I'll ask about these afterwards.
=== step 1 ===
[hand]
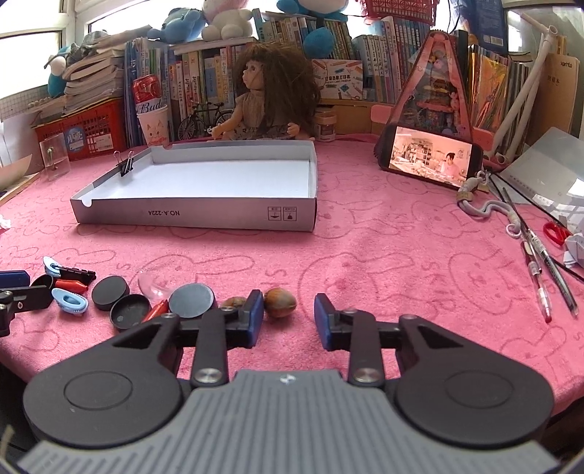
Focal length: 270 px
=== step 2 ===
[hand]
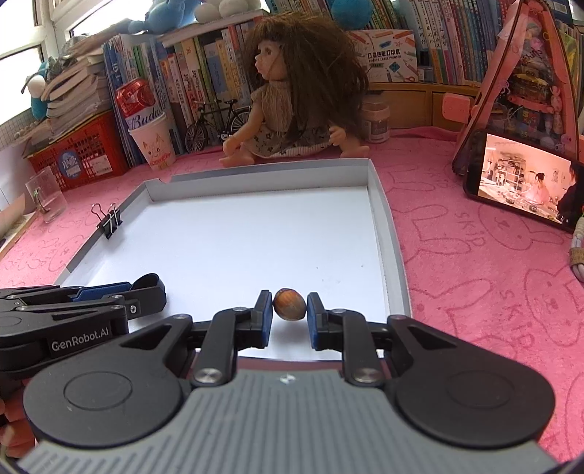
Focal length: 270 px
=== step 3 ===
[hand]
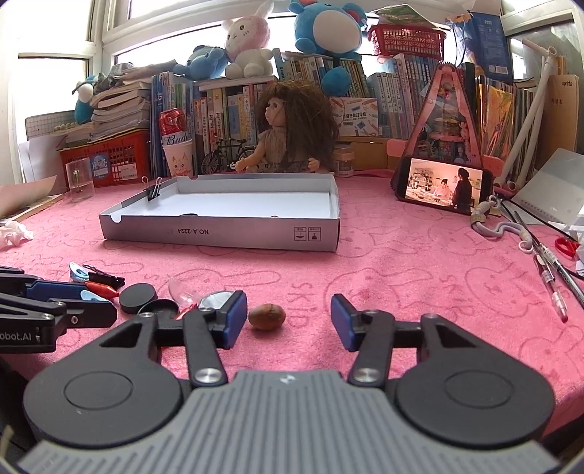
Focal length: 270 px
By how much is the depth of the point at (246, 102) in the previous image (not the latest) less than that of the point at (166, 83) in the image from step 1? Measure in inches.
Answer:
3.7 inches
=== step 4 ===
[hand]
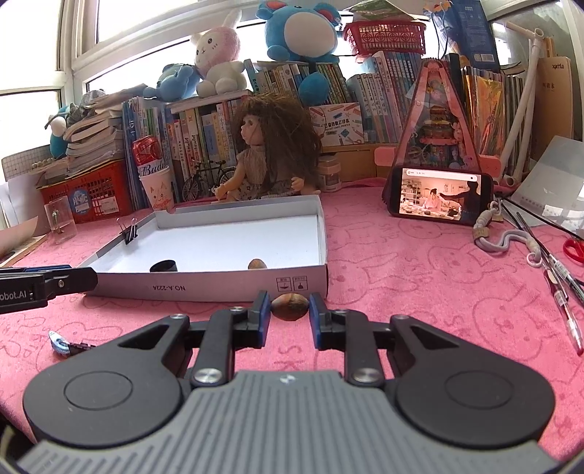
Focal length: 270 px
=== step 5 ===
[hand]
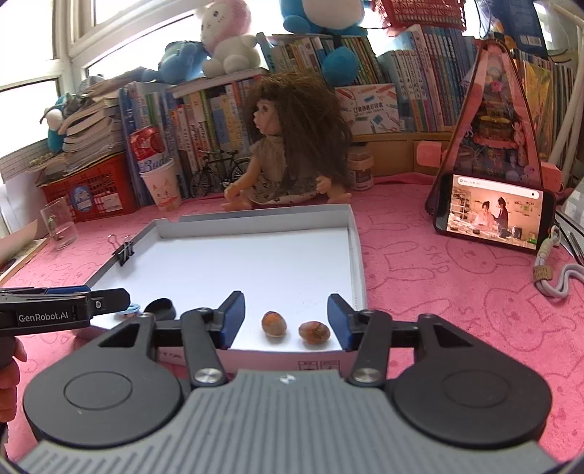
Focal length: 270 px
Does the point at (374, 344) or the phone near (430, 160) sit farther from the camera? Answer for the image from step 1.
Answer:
the phone near (430, 160)
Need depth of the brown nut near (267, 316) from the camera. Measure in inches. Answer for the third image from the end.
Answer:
6.6 inches
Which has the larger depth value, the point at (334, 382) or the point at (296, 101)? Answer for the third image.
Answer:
the point at (296, 101)
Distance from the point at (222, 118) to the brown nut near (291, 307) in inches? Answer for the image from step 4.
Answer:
23.5 inches
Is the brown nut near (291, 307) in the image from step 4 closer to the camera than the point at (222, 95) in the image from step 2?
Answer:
yes
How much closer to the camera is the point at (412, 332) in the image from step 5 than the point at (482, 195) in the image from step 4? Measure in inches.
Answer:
9.6 inches
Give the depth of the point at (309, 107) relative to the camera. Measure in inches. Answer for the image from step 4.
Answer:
22.3 inches
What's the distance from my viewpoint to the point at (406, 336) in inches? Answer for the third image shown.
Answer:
3.2 inches
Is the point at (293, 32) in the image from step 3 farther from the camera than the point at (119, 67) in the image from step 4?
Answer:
no
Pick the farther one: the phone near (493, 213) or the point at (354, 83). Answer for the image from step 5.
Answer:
the point at (354, 83)
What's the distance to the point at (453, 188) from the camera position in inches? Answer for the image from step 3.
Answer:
15.0 inches
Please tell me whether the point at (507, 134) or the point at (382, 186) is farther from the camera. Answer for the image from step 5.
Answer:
the point at (382, 186)
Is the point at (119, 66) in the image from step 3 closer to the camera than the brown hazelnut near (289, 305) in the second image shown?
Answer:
no
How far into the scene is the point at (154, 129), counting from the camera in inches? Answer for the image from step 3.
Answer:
25.5 inches
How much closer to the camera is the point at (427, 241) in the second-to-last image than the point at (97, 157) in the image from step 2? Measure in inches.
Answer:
7.3 inches
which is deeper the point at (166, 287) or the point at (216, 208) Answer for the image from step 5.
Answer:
the point at (216, 208)
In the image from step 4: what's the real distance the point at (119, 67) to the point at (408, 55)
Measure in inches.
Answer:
37.4 inches
